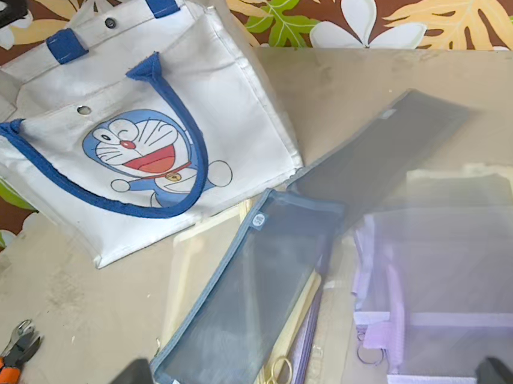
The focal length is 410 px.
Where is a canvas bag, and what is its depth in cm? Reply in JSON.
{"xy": [238, 104], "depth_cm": 47.4}
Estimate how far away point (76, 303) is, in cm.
53.7
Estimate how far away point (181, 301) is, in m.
0.48
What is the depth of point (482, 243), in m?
0.36
